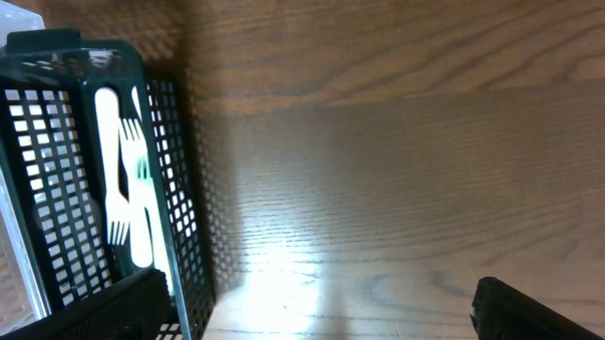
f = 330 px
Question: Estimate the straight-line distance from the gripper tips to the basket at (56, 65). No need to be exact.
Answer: 29 cm.

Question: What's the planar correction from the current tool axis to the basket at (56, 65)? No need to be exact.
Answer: 21 cm to the left, then 5 cm up.

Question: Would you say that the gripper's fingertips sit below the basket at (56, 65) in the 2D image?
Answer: Yes.

